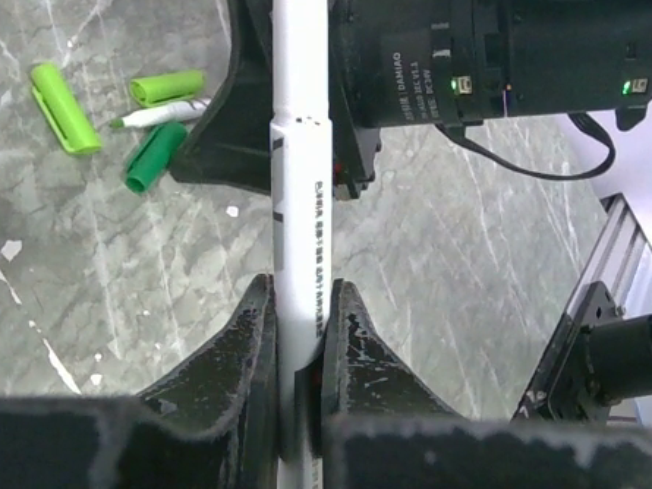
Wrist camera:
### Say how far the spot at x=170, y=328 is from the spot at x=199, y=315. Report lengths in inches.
A straight line from the spot at x=170, y=328 to the spot at x=199, y=315 would be 0.7 inches long.

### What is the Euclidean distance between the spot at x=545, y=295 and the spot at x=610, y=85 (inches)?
A string stretched from the spot at x=545, y=295 to the spot at x=610, y=85 would measure 14.1 inches.

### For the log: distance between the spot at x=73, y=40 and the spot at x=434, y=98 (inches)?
The actual distance between the spot at x=73, y=40 and the spot at x=434, y=98 is close to 7.0 inches.

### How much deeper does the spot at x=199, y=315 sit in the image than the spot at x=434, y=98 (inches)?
The spot at x=199, y=315 is more remote from the camera than the spot at x=434, y=98 by 2.8 inches.

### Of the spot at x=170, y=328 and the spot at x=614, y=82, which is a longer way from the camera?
Of the pair the spot at x=170, y=328 and the spot at x=614, y=82, the one farther out is the spot at x=170, y=328.

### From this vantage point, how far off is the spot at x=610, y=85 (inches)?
The range from the camera to the spot at x=610, y=85 is 8.2 inches.

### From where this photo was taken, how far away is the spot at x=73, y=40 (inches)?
The camera depth at the spot at x=73, y=40 is 11.6 inches.

